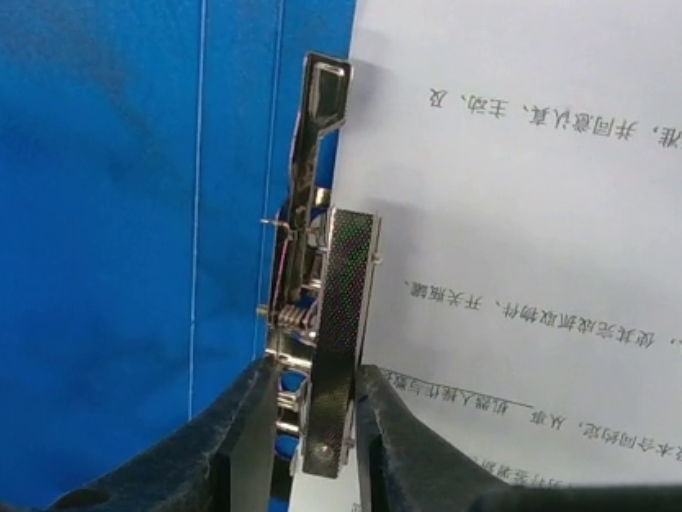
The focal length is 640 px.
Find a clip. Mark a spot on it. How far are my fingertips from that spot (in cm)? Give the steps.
Where the fingertips would meet: at (313, 381), depth ≈ 14.9 cm
Clip: at (324, 293), depth ≈ 13.9 cm
Forward = object depth - fingertip depth = 13.9 - 14.9 = -1.0 cm
Right of the fingertips ≈ 0.3 cm
Down from the fingertips ≈ -2.0 cm
Distance = sqrt(forward^2 + right^2 + down^2) = sqrt((-1.0)^2 + 0.3^2 + (-2.0)^2) = 2.3 cm
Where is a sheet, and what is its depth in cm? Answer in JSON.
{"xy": [601, 138], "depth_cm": 13.0}
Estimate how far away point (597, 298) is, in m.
0.143
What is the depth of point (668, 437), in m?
0.152
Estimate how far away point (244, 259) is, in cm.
16.9
